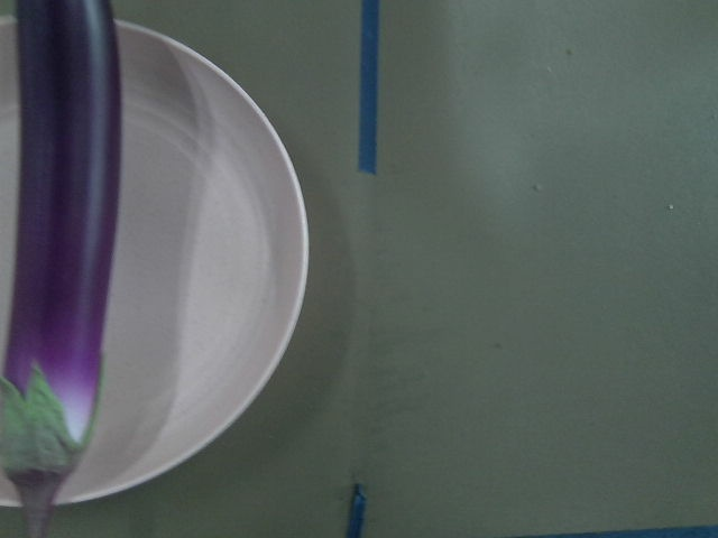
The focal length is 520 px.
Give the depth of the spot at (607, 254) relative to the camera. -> Around 30.5 cm.
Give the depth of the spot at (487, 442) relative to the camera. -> Around 28.7 cm.
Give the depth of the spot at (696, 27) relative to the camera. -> Around 32.5 cm.
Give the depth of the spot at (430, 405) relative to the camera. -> Around 28.4 cm.
